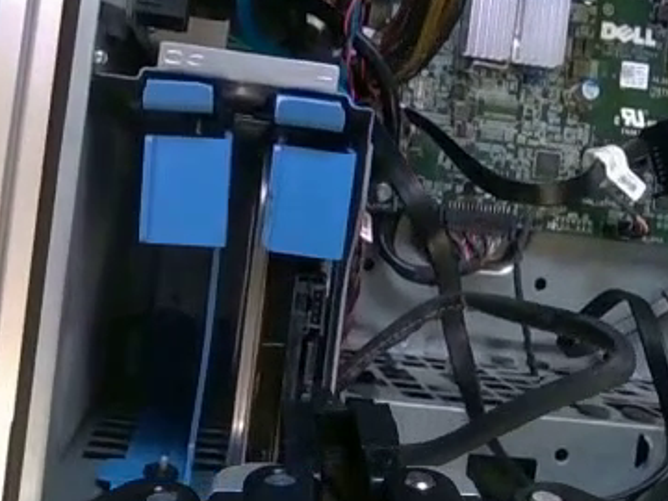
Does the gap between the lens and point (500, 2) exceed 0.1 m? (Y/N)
Y

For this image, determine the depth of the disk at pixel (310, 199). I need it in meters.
0.179

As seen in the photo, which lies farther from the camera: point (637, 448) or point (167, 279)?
point (167, 279)

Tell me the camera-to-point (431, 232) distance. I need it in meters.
0.215

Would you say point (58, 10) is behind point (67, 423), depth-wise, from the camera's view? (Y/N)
Y

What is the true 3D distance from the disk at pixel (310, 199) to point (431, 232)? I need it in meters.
0.050

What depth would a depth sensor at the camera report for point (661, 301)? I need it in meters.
0.349

